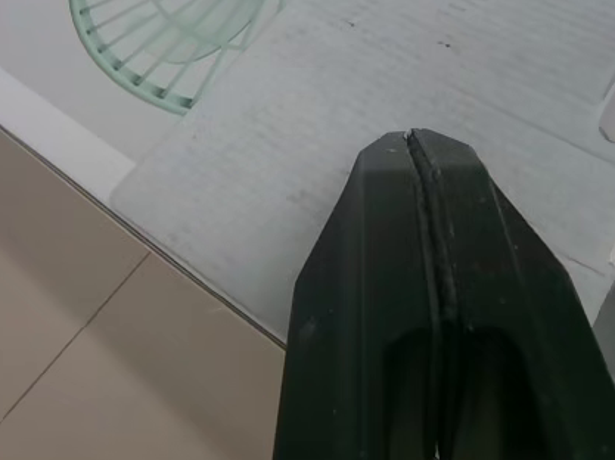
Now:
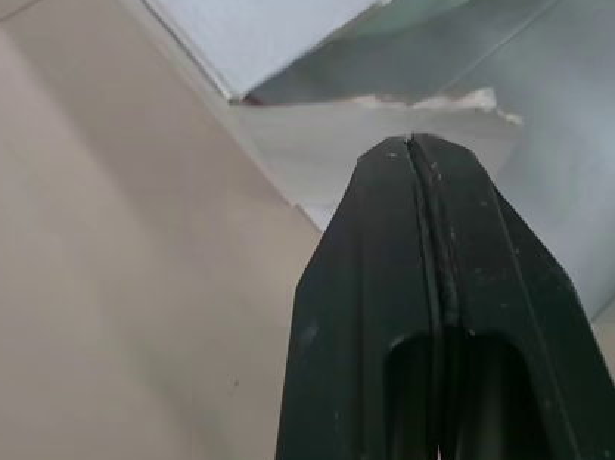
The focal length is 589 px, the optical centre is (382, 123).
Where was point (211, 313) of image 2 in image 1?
out of view
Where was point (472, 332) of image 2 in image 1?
on the gripper
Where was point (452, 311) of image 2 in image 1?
on the gripper
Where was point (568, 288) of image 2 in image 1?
on the gripper
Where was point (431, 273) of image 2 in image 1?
on the gripper
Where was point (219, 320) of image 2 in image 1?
out of view
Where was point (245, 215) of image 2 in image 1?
out of view
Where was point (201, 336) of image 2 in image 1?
out of view
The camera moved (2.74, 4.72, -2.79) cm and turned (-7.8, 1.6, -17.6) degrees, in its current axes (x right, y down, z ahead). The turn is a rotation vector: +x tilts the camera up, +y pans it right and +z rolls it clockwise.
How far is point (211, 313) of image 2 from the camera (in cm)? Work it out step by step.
Same point in image 1: out of view, so can't triangulate
Depth: about 16.9 cm
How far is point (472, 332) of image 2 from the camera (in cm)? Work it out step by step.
Same point in image 1: it moves with the camera, so can't triangulate
Depth: about 5.8 cm
